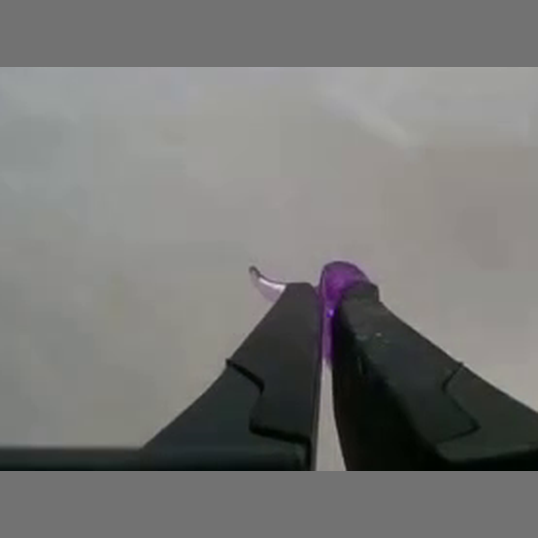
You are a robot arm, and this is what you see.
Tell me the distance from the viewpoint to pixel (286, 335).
The depth is 85 millimetres.
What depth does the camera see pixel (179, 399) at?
Pixel (179, 399) sits about 232 millimetres away.
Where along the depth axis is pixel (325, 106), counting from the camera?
I'd estimate 181 millimetres.
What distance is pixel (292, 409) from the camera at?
I'd say 66 millimetres.
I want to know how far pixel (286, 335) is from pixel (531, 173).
Roughly 105 millimetres in a straight line.
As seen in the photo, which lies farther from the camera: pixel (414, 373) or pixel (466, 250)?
Pixel (466, 250) is the more distant one.
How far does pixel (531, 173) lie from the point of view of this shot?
I'd say 160 millimetres.
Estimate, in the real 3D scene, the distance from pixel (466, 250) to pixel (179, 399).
It's about 117 millimetres.
